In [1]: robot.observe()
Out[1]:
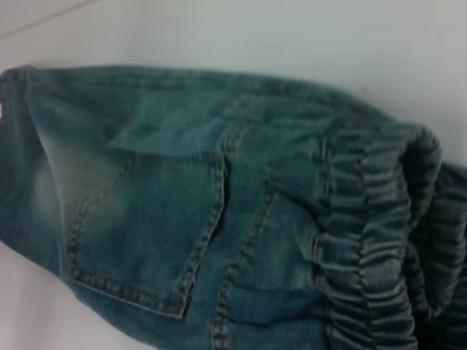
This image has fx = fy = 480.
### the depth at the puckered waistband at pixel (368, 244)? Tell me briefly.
Roughly 21 cm from the viewpoint.

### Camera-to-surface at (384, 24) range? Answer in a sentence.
The camera is 29 cm from the surface at (384, 24).

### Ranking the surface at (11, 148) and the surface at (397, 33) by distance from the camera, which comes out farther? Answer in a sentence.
It would be the surface at (11, 148).

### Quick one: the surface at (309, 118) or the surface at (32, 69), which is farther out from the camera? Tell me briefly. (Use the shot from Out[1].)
the surface at (32, 69)

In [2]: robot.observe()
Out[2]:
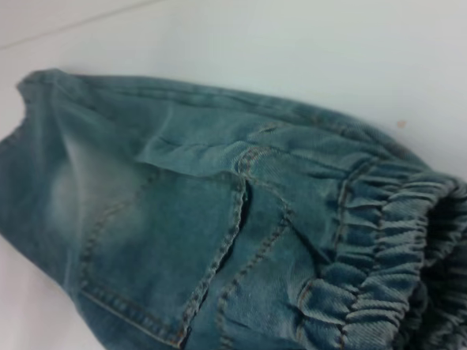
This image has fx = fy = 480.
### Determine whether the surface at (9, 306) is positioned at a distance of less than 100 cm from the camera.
yes

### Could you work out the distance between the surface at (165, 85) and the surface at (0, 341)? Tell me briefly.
~28 cm

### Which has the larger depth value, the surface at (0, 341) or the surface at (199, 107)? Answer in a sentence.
The surface at (0, 341) sits farther back.

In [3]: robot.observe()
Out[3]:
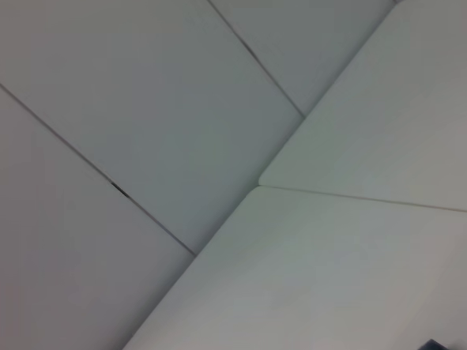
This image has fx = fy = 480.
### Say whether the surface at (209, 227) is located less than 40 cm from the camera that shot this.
no

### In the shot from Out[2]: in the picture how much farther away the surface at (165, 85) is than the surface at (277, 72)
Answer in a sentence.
The surface at (165, 85) sits 7 cm further back.

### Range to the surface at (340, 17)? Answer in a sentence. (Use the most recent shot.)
The depth is 107 cm.

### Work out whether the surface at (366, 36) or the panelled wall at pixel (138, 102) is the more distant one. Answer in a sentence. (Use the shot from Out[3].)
The surface at (366, 36) lies farther out.

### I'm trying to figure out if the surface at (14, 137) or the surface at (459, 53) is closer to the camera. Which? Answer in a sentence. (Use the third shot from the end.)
I'd say the surface at (459, 53).

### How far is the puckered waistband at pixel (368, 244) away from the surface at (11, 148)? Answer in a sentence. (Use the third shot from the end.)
The distance is about 44 cm.

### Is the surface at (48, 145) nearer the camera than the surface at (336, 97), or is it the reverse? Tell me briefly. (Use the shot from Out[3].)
the surface at (48, 145)

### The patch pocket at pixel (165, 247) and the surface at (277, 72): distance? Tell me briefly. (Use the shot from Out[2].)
Approximately 15 cm.

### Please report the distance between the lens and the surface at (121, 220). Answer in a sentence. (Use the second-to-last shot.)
I'd estimate 36 cm.

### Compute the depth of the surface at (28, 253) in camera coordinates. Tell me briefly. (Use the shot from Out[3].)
Estimated at 82 cm.

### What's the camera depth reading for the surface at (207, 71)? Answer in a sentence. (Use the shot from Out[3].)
That's 94 cm.

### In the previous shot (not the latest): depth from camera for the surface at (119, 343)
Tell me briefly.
Roughly 33 cm.

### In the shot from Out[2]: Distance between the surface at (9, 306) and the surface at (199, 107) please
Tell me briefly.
Around 27 cm, point to point.

